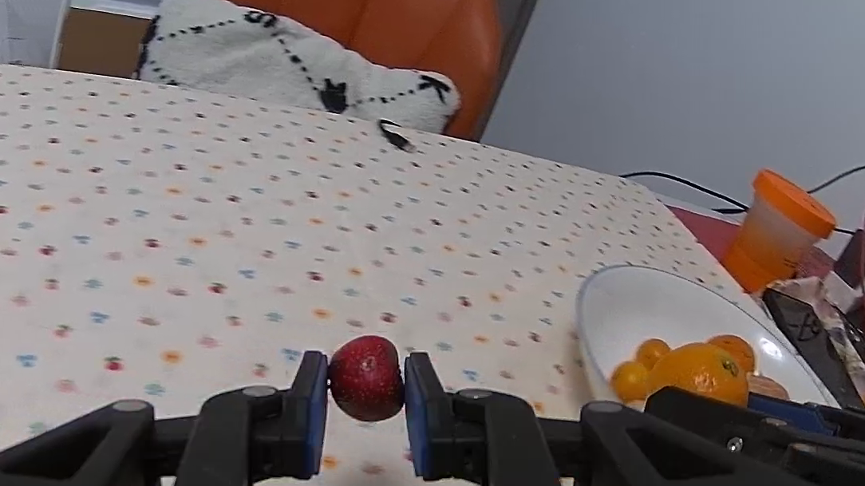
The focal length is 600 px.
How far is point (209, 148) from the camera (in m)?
0.41
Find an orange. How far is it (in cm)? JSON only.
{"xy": [696, 368], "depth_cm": 17.7}
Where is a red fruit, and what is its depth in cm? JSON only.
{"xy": [364, 368], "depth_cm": 14.9}
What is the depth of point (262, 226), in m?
0.34
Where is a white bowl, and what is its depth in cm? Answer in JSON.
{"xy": [625, 306], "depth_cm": 34.6}
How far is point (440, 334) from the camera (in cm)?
31.1
